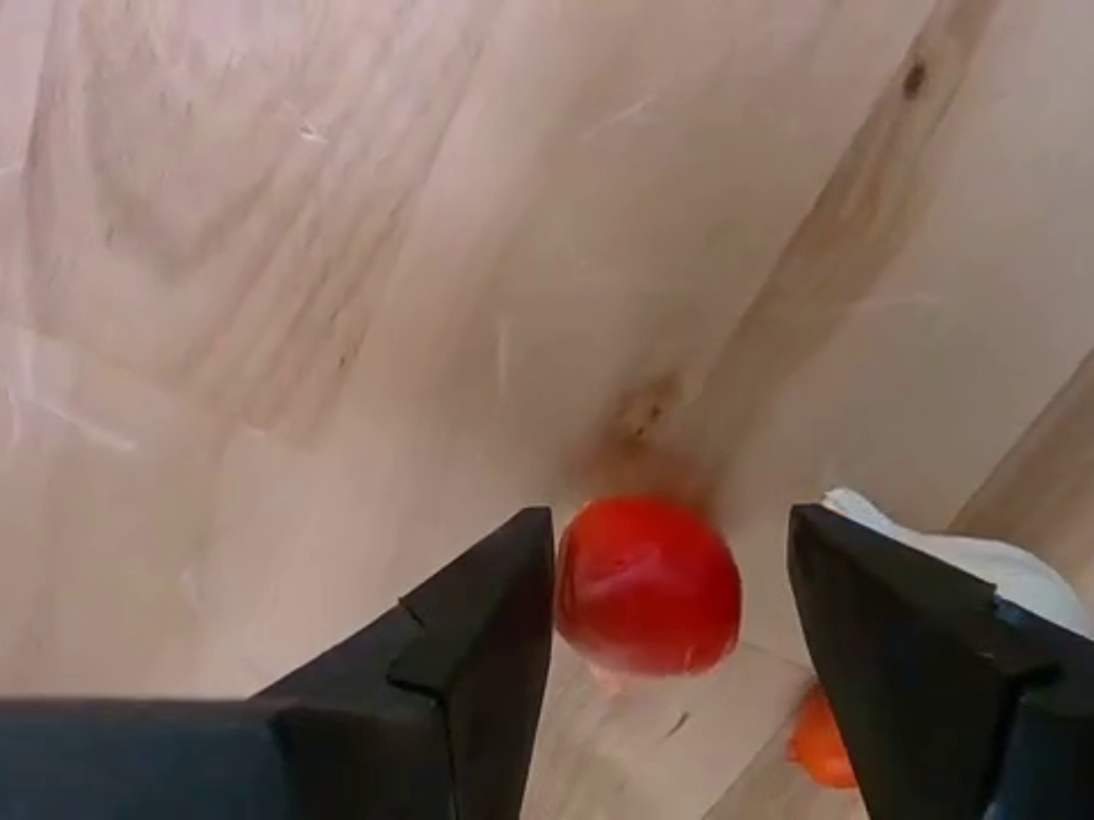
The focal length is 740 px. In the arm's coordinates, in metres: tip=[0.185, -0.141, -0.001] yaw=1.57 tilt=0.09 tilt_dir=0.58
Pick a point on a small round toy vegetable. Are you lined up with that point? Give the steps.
Small round toy vegetable: at (646, 561)
Spot straight below the gripper: (666, 545)
Offset right in the image: about -0.004 m
Offset up in the image: about 0.003 m
Image right, in the arm's axes = (cos(yaw), sin(yaw)) = (cos(1.57), sin(1.57)) = (0.001, 1.000)
Image up, in the arm's axes = (-sin(yaw), cos(yaw)) = (-1.000, 0.001)
Move = offset right * image right + offset up * image up = -0.004 * (0.001, 1.000) + 0.003 * (-1.000, 0.001) = (-0.003, -0.004) m
New position = tip + move = (0.185, -0.141) + (-0.003, -0.004) = (0.182, -0.145) m
Distance to move = sqrt((-0.003)^2 + (-0.004)^2) = 0.005 m
Lined up (within 0.02 m)? 0.005 < 0.02, so yes
